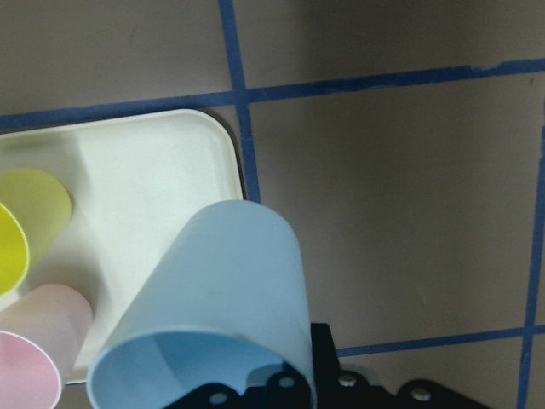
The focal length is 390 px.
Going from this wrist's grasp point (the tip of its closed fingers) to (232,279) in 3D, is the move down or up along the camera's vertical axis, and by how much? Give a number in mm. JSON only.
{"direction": "up", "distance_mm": 34}

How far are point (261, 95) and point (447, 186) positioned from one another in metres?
0.168

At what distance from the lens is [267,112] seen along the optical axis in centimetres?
30.2

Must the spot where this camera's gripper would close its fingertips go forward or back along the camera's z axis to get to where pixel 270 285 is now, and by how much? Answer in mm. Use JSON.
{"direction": "back", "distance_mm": 26}

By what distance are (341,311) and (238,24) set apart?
253 mm

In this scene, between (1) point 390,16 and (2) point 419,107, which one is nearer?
(1) point 390,16

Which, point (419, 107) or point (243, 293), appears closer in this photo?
point (243, 293)

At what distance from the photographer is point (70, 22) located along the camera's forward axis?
0.277 m

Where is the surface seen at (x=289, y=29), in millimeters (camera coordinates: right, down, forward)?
(10, -127, 284)

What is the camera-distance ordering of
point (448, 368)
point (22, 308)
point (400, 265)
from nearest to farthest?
1. point (22, 308)
2. point (400, 265)
3. point (448, 368)

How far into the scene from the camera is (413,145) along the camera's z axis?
314 mm

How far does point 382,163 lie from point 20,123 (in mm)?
281

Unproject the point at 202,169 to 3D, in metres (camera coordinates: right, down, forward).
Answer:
(-0.057, -0.028, 0.310)

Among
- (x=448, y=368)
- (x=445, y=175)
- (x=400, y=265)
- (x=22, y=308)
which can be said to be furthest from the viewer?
(x=448, y=368)

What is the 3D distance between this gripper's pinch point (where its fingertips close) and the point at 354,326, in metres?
0.219

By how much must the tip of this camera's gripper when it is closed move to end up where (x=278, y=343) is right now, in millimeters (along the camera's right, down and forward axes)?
(-12, -17, -44)

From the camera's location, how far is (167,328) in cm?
10.7

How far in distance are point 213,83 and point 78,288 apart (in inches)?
8.17

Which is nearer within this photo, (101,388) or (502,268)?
(101,388)

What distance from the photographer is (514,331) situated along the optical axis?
0.372 meters

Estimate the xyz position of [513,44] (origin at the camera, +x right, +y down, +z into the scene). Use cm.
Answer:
(17.8, -12.0, 29.3)

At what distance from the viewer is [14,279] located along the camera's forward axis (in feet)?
0.818

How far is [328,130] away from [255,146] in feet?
0.191

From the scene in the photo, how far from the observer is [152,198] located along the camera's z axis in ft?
1.038

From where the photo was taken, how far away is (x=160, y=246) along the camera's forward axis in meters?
0.330

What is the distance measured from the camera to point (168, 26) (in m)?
0.281

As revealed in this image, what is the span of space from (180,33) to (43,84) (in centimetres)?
10.8
